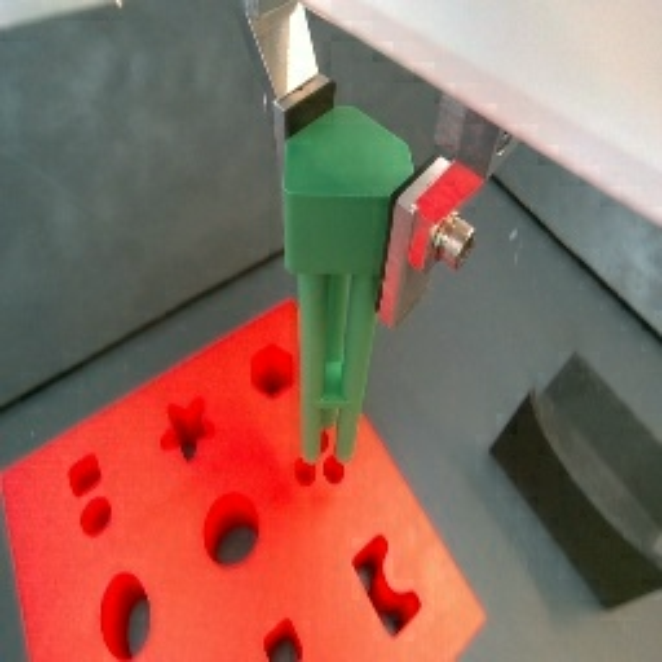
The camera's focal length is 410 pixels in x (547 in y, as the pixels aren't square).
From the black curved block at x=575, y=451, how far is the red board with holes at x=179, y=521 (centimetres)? Approx. 32.7 centimeters
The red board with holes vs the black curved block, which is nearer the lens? The red board with holes
